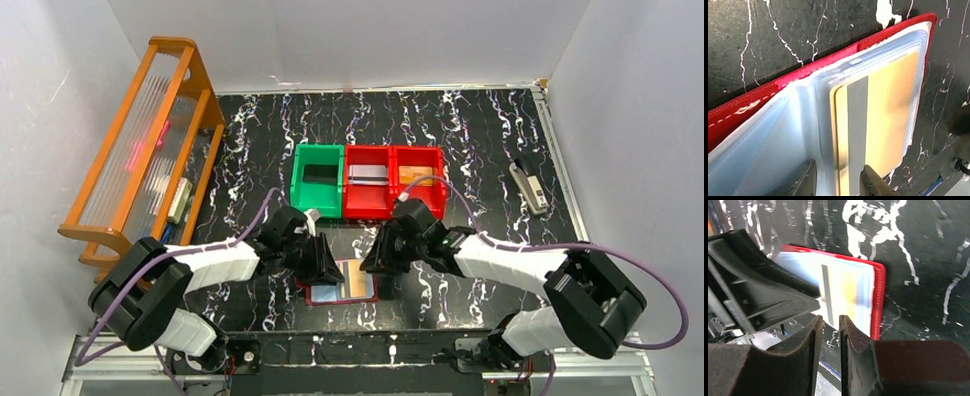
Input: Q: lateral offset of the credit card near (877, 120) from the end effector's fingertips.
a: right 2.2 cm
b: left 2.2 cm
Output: a
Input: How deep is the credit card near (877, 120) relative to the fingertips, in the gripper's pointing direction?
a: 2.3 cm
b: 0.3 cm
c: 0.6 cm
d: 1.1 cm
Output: a
